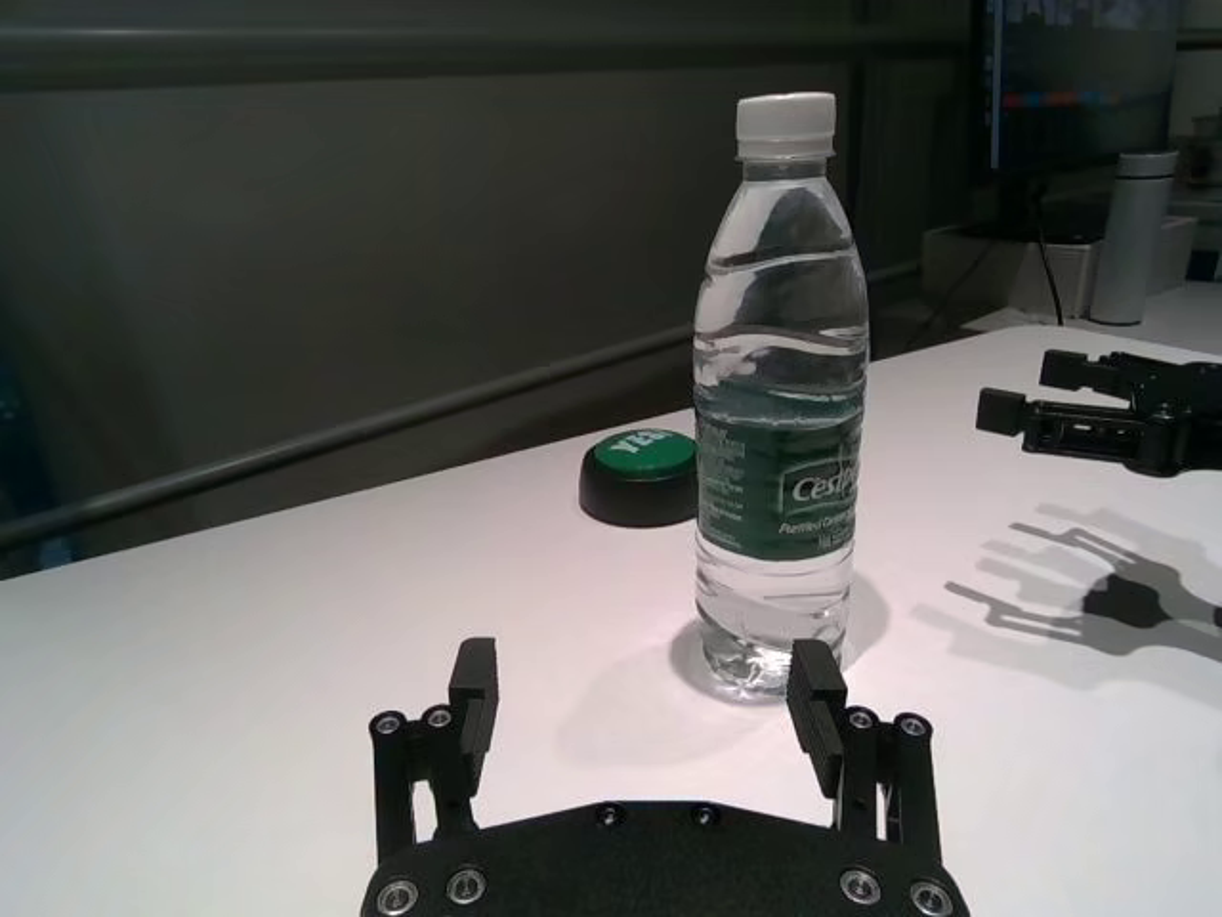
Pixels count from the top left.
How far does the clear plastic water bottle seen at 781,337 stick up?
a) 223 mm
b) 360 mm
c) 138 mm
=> a) 223 mm
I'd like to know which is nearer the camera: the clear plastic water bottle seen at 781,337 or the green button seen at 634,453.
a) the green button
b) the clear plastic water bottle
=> b) the clear plastic water bottle
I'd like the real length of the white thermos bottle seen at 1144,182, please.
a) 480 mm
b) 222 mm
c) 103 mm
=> b) 222 mm
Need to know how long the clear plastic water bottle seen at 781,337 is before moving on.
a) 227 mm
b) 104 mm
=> a) 227 mm
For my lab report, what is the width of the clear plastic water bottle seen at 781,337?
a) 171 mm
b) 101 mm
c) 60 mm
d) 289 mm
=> c) 60 mm
